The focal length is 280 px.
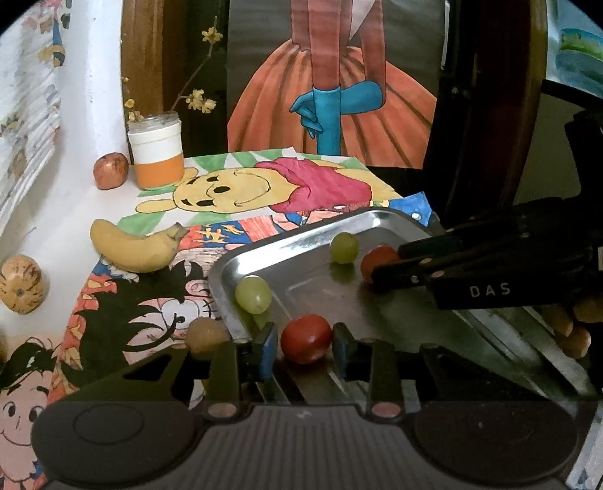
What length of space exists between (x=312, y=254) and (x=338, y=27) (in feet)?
2.084

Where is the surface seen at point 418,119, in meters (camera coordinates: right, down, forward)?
(0.337, -0.420, 0.701)

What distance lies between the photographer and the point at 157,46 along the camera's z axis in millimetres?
314

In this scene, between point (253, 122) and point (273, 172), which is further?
point (253, 122)

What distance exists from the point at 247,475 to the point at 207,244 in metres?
0.236

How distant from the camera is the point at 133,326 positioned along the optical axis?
0.565 ft

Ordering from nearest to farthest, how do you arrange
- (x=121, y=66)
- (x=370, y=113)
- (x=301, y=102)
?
(x=121, y=66)
(x=301, y=102)
(x=370, y=113)

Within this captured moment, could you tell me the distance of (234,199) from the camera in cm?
34.2

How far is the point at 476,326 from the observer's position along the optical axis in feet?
0.589

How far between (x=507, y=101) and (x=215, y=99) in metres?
0.778

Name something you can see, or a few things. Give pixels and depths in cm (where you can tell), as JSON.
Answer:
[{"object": "small brown nut", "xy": [205, 333], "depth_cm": 15.1}, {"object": "striped round fruit", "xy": [22, 284]}, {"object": "reddish round fruit", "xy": [110, 171], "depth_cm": 35.1}, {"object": "banana", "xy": [135, 246], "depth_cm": 20.3}]

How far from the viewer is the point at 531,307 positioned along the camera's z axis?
0.561 feet

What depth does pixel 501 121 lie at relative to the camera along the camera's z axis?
1.857 feet

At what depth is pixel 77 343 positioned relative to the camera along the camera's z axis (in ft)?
0.487

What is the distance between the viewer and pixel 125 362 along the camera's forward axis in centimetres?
14.7

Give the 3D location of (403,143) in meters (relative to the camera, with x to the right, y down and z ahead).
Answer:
(0.293, -0.351, 0.742)

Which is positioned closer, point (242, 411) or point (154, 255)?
point (242, 411)

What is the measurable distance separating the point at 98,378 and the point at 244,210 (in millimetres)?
234
